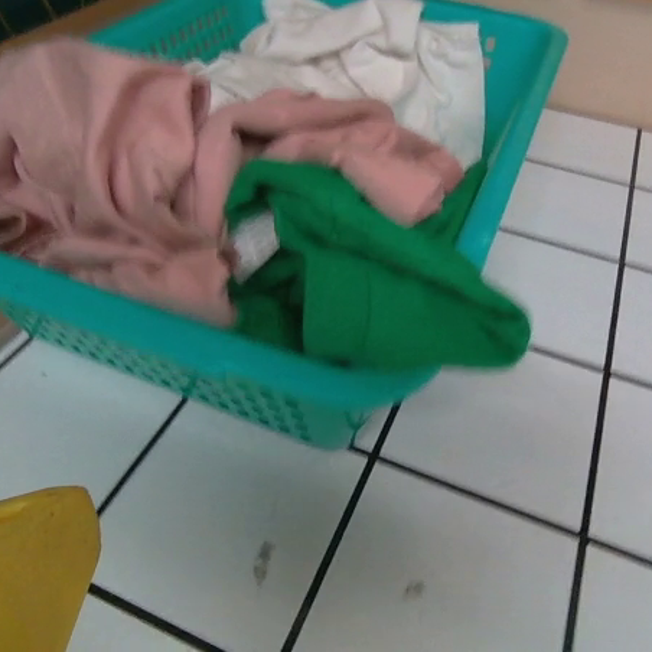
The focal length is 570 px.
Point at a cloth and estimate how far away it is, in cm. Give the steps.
Pixel: (369, 46)
Endpoints: (247, 36), (484, 93)
Size in the image = √((484 − 247)² + (93 − 36)²) = 244 px
True size ≈ 17.4 cm
Distance = focal length × true size ÷ size in the image = 570 × 17.4 ÷ 244 = 40.6 cm
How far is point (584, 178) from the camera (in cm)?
44.8
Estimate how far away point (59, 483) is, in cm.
25.3
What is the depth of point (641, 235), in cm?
40.2
